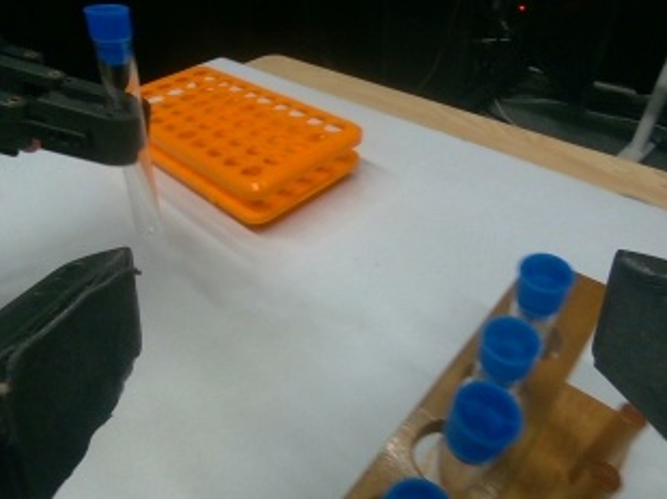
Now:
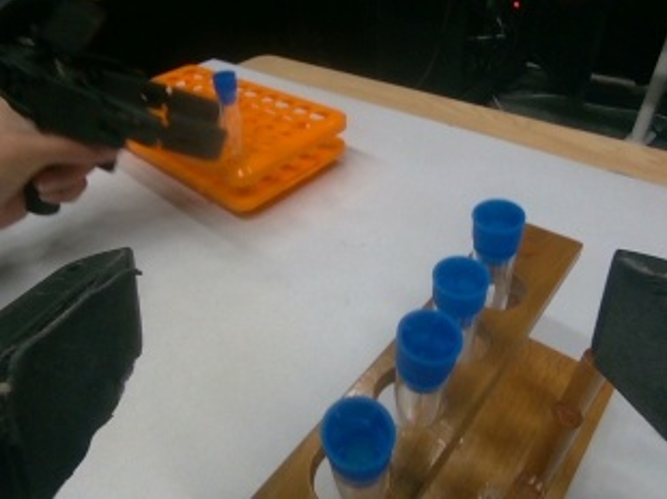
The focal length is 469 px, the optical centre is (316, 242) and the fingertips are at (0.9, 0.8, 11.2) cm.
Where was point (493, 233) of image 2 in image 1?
[539, 291]
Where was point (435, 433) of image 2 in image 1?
[479, 495]
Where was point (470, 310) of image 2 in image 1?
[518, 375]
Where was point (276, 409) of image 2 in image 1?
[294, 438]
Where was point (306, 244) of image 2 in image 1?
[320, 261]
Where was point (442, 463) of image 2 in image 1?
out of view
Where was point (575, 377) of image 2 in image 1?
[608, 427]
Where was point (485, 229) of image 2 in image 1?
[531, 285]
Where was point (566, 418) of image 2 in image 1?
[603, 479]
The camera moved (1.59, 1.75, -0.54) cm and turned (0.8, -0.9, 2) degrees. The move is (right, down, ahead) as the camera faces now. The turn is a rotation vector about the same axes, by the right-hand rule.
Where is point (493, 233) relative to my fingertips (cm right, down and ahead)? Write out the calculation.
Same point in image 1: (539, 291)
Lens distortion: small
Corrected for the turn = (539, 291) rotated by (-0.8, 0.9, -2) degrees = (550, 290)
Parallax in x = 550 - 493 = 57 px
Pixels from centre = 550 - 316 = 234 px
Depth = (focal length · move right - pixels from centre · move ahead) / parallax = (469 · 1.59 - 234 · (-0.54)) / 57 = (745.71 - (-126.36)) / 57 = 872.07 / 57 = 15.3 cm
Right of the camera = (x - centre x) · depth / focal length = (493 - 316) · 15.3 / 469 = 5.8 cm
Down from the camera = (y - centre y) · depth / focal length = (233 - 242) · 15.3 / 469 = -0.3 cm
From the fingertips = (right, down, depth) - fingertips = (5.8, -0.3, 15.3) - (0.9, 0.8, 11.2) = (4.9, -1.1, 4.1) cm
Would closing now pinch that exact spot? no
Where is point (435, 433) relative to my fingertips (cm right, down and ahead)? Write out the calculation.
Same point in image 1: (479, 495)
Lens distortion: small
Corrected for the turn = (479, 495) rotated by (-0.8, 0.9, -2) degrees = (498, 499)
Parallax in y = 499 - 433 = 66 px
Pixels from centre = 499 - 242 = 257 px
Depth = (focal length · move down - pixels from centre · move ahead) / parallax = (469 · 1.75 - 257 · (-0.54)) / 66 = (820.75 - (-138.78)) / 66 = 959.53 / 66 = 14.5 cm
Right of the camera = (x - centre x) · depth / focal length = (435 - 316) · 14.5 / 469 = 3.7 cm
Down from the camera = (y - centre y) · depth / focal length = (433 - 242) · 14.5 / 469 = 5.9 cm
From the fingertips = (right, down, depth) - fingertips = (3.7, 5.9, 14.5) - (0.9, 0.8, 11.2) = (2.8, 5.1, 3.3) cm
Would closing now pinch that exact spot? no
